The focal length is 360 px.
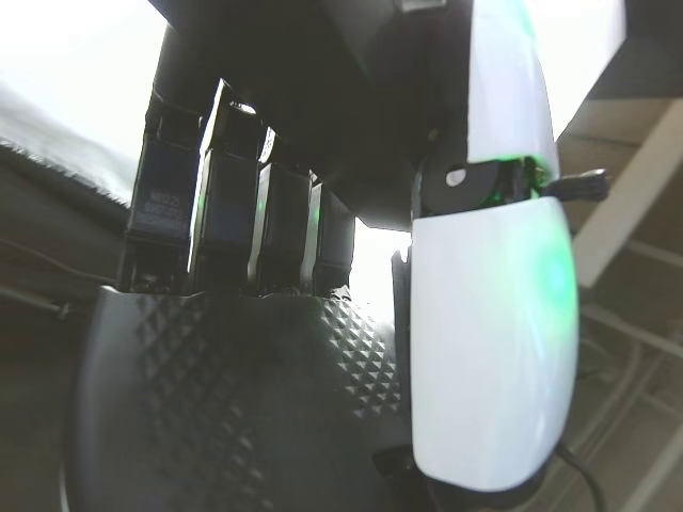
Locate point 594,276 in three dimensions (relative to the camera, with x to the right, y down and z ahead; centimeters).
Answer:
(106.8, -2.1, 154.4)

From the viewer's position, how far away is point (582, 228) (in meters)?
1.66

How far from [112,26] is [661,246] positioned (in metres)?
2.71

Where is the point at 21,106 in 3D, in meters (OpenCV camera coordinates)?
(-0.283, -0.150, 0.291)

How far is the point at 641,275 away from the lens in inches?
80.99

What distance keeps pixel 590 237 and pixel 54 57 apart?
1.91 m

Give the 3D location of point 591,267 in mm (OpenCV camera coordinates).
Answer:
(1065, -64, 1562)

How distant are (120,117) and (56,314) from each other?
0.32 m

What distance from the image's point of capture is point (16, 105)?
11.35 inches

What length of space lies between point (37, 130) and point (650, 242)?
2731mm

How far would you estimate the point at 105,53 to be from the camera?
1.006 ft

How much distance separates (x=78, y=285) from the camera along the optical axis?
0.55 metres

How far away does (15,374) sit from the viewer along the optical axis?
1.476 ft

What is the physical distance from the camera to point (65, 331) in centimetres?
50.5

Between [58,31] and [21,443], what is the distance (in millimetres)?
468

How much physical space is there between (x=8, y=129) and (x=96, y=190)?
88mm

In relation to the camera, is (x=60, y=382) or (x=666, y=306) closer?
(x=60, y=382)

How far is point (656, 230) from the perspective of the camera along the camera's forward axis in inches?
81.90

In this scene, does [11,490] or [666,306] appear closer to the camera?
[11,490]

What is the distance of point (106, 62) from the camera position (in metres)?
0.31
